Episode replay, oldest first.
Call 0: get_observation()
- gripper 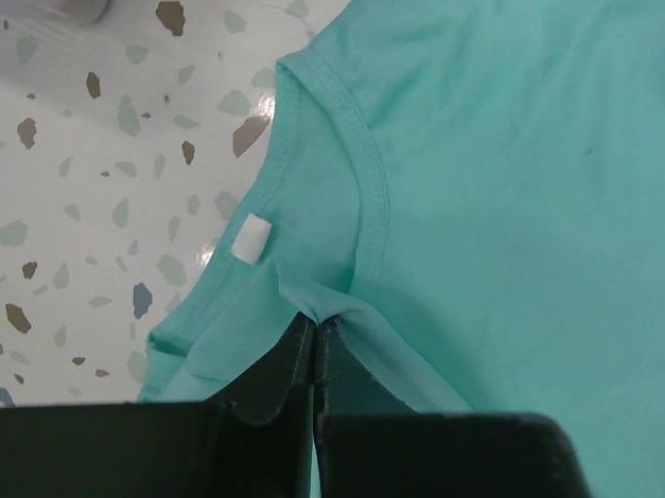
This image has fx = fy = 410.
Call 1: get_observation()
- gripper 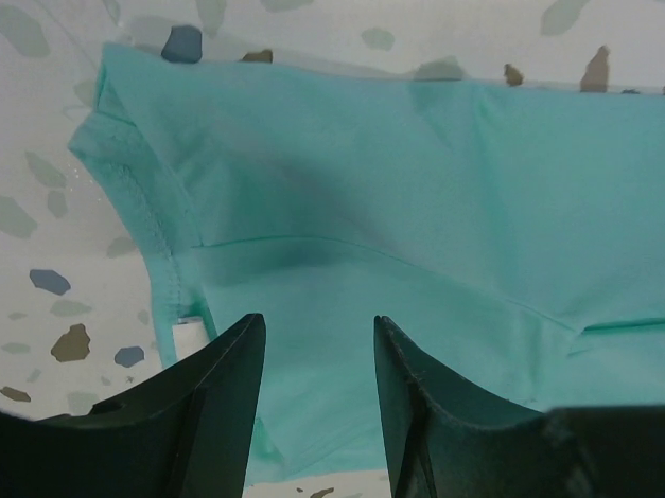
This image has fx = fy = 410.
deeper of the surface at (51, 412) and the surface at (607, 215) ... surface at (51, 412)
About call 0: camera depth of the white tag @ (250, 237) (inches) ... 9
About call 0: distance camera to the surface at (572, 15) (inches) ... 8
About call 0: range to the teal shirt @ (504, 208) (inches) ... 8
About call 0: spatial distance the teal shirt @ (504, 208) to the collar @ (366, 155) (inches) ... 3
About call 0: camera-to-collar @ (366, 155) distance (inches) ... 8
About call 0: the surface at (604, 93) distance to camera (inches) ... 8
